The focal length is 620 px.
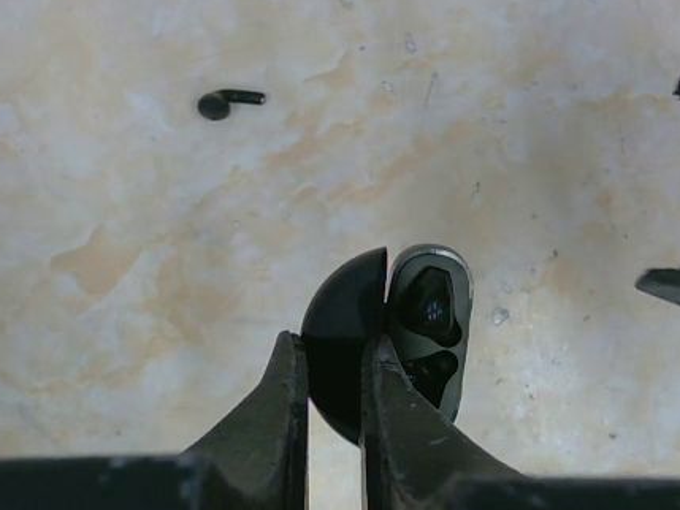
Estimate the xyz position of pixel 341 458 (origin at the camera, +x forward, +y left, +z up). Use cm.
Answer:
(30.6, -0.1, -10.2)

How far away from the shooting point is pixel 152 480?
0.115ft

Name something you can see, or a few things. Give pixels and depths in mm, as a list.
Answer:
- charging case [341,319]: 137 mm

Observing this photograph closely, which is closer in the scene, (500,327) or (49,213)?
(49,213)

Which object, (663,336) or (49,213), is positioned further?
(663,336)

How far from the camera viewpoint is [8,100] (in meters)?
0.29

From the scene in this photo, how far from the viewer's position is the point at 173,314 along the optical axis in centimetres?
29.8

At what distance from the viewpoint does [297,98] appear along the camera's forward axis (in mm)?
308

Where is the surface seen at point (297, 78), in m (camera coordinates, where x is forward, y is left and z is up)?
(0.308, 0.021, 0.087)

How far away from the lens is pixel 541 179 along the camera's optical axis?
322 mm

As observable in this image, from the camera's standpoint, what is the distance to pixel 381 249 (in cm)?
14.1

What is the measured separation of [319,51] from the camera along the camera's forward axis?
1.017 feet

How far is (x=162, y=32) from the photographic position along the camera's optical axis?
0.30 meters

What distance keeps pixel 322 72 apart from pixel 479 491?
0.29 meters

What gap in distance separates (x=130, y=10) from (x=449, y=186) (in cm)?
17.8

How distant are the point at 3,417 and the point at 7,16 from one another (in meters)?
0.19

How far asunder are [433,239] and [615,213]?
0.329 ft

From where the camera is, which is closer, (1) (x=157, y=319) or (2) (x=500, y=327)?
(1) (x=157, y=319)
